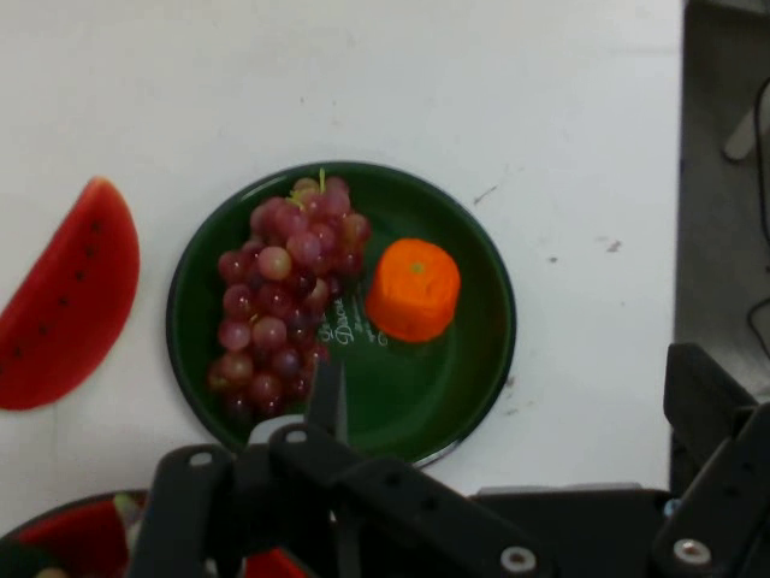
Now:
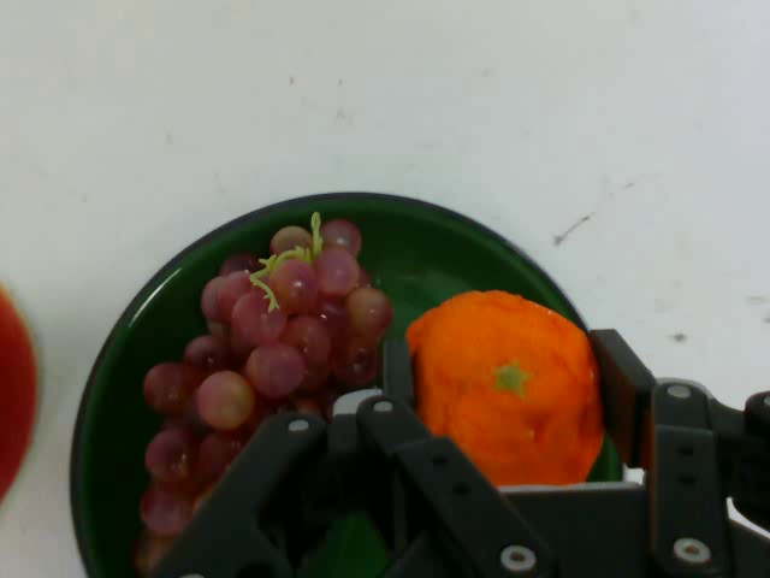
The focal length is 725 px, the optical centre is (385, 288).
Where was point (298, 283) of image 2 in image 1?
[314, 205]
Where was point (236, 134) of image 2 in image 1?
[264, 129]
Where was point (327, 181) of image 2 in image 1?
[325, 160]
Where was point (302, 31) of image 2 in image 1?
[308, 67]
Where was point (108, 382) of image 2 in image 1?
[190, 269]
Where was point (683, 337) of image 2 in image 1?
[555, 260]
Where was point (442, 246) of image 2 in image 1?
[402, 196]
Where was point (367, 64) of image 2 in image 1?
[352, 88]
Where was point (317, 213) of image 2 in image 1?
[322, 169]
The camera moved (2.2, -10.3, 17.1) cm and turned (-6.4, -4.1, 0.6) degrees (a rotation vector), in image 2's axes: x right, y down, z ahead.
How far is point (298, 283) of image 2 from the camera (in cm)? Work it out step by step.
Same point in image 1: (314, 205)
Lens distortion: small
Corrected for the turn = (314, 205) rotated by (6.4, 4.1, -0.6) degrees = (364, 123)
Shift in y = 123 - 283 = -160 px
Pixels from centre = 123 - 288 = -165 px
Depth = (focal length · move down - pixels from centre · move ahead) / shift = (725 · (-10.3) - (-165) · 17.1) / (-160) = (-7467.5 - (-2821.5)) / (-160) = -4646 / (-160) = 29.0 cm
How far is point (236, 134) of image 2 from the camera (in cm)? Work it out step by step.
Same point in image 1: (264, 129)
Lens distortion: small
Corrected for the turn = (264, 129) rotated by (6.4, 4.1, -0.6) degrees = (312, 45)
Shift in y = 45 - 134 = -89 px
Pixels from centre = 45 - 288 = -243 px
Depth = (focal length · move down - pixels from centre · move ahead) / shift = (725 · (-10.3) - (-243) · 17.1) / (-89) = (-7467.5 - (-4155.3)) / (-89) = -3312.2 / (-89) = 37.2 cm
